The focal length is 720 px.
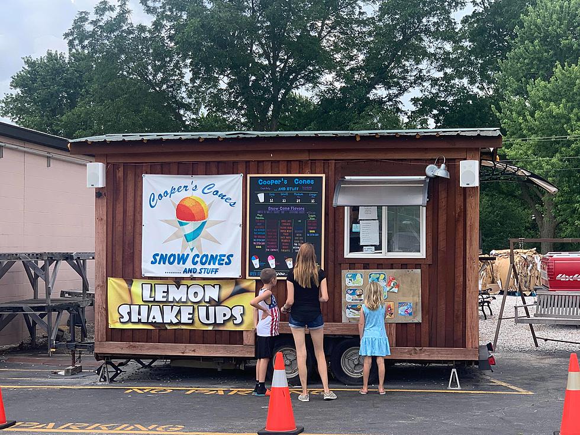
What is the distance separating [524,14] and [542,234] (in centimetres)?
1258

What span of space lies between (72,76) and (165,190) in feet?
138

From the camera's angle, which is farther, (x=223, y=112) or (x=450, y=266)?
(x=223, y=112)

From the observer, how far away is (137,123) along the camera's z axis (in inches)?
1325

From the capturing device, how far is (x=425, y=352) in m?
9.33

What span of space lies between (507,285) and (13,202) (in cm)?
909

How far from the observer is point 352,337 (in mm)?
9461

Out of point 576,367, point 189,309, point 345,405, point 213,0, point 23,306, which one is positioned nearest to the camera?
point 576,367

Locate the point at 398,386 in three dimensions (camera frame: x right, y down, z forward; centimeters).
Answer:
(141, 219, 930)

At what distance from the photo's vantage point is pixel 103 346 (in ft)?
32.8

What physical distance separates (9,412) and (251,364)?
3.75 meters

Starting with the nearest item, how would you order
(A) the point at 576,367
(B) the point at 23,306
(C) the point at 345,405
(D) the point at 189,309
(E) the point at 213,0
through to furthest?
(A) the point at 576,367, (C) the point at 345,405, (D) the point at 189,309, (B) the point at 23,306, (E) the point at 213,0

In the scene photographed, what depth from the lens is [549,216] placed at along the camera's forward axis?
37281 millimetres

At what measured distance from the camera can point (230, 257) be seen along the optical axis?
385 inches

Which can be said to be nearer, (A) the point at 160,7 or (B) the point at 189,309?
(B) the point at 189,309

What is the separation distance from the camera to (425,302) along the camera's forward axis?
369 inches

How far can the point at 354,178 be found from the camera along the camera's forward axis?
9.49 m

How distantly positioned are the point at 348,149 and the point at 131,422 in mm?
4436

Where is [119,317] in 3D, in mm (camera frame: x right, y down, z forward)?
(-2382, 1395, 10023)

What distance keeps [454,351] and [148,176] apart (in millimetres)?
4757

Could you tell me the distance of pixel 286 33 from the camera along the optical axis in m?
35.7

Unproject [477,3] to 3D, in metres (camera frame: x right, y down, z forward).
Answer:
(11.52, -13.14, 44.19)
